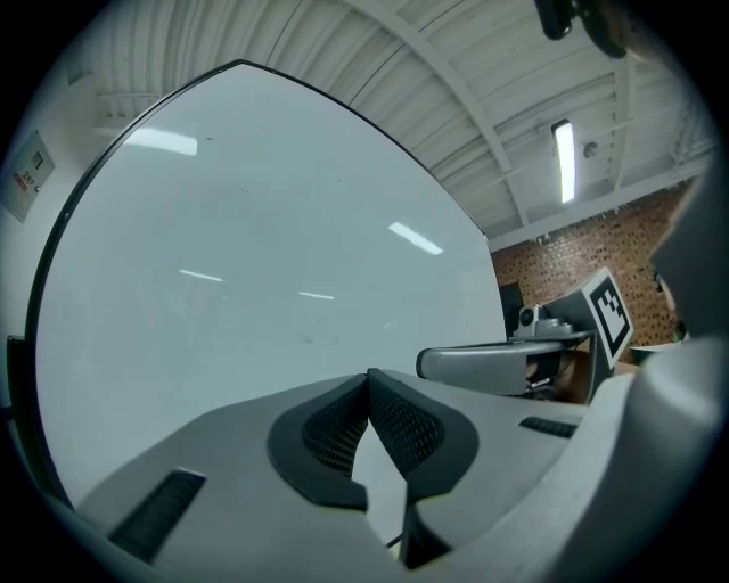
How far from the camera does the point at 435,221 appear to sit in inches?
15.41

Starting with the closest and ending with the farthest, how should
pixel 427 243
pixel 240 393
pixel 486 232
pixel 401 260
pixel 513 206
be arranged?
pixel 240 393
pixel 401 260
pixel 427 243
pixel 513 206
pixel 486 232

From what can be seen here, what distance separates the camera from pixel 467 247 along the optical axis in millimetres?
513

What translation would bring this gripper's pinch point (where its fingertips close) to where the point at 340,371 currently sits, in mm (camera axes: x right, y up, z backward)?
(-33, -30, -52)

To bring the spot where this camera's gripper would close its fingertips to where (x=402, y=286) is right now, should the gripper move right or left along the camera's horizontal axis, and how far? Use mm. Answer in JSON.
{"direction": "right", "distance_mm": 48}

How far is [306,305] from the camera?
157mm

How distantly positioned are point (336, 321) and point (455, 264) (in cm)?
35.9

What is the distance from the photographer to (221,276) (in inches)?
4.53

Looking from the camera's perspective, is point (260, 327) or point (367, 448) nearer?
point (260, 327)

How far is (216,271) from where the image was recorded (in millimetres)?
113

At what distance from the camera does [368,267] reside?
215mm

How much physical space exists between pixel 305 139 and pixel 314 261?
195 millimetres

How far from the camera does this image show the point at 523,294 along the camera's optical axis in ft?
6.469

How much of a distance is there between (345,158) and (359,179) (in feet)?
0.142

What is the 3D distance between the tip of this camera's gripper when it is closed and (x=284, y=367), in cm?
8.1

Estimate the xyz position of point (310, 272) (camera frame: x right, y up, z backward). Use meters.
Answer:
(-0.054, 0.016, -0.165)

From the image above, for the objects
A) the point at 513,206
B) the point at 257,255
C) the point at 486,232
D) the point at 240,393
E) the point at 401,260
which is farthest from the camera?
the point at 486,232

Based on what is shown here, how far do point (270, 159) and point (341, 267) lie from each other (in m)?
0.155

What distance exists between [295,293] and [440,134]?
1.866 metres

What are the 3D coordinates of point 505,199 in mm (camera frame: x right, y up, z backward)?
(1906, 1216, -1806)

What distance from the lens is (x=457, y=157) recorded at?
1363 mm

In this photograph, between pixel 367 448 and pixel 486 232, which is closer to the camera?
pixel 367 448

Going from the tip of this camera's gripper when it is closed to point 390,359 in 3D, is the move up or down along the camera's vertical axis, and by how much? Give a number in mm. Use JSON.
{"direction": "down", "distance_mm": 35}

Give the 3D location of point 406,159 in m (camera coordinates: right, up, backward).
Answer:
(0.107, 0.338, -0.383)

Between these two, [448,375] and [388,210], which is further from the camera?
[388,210]

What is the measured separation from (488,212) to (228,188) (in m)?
2.943

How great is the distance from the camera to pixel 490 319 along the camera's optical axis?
52.5 centimetres
